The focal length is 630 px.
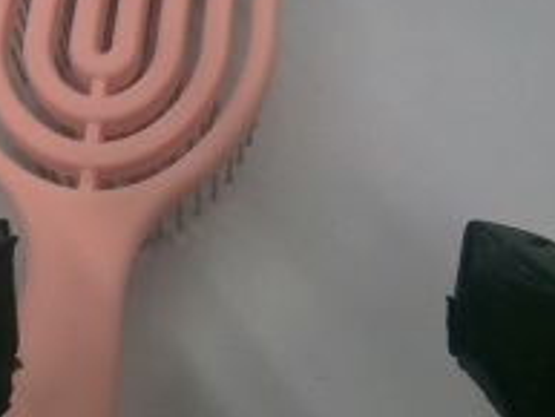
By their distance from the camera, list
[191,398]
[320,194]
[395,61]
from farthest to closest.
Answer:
1. [395,61]
2. [320,194]
3. [191,398]

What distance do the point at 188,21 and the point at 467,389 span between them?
0.347 feet

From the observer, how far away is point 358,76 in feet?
0.602

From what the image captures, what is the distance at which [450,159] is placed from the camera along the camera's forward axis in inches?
6.98

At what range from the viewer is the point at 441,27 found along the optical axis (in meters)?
0.196

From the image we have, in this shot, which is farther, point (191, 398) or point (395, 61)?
point (395, 61)

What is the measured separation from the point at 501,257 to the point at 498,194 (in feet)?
0.293

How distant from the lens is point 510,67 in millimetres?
193

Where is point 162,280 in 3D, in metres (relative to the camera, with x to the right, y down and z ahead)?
(-0.028, 0.017, 0.150)

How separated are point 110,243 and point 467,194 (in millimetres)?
98

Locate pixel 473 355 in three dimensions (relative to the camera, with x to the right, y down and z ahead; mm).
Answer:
(28, 22, 97)

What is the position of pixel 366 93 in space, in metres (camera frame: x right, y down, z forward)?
(0.024, -0.032, 0.181)

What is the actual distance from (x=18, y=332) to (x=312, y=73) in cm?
11.8

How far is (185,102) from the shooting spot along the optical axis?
0.128 meters

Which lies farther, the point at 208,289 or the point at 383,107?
the point at 383,107

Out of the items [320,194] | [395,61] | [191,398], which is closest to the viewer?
[191,398]

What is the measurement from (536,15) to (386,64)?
0.171ft

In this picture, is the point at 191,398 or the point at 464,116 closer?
the point at 191,398

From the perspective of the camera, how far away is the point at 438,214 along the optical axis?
17.0cm

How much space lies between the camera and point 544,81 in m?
0.193

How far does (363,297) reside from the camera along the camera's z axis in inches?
6.19

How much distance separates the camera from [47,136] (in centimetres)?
12.3

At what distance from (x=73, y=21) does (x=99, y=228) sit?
49mm
